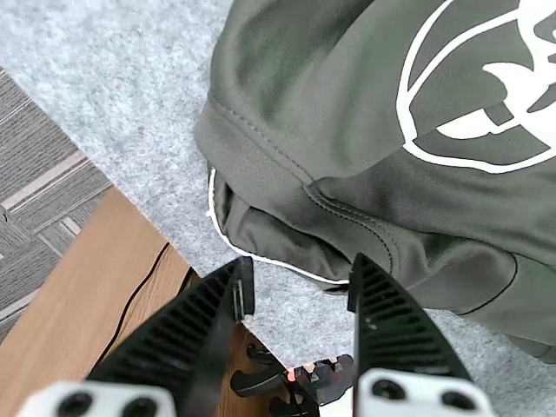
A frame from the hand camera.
Distance (the point at (x=118, y=185), the point at (x=171, y=68)) (centimeters): 5.9
farthest of the point at (x=118, y=185) and the point at (x=238, y=303): point at (x=118, y=185)
the point at (x=90, y=206) z-depth (centimeters): 109.5
nearer of the point at (x=171, y=68) and the point at (x=466, y=324): point at (x=171, y=68)
the point at (x=311, y=100) camera depth (centimeters): 14.7
the point at (x=423, y=375) depth from viewpoint (centimeters): 7.8
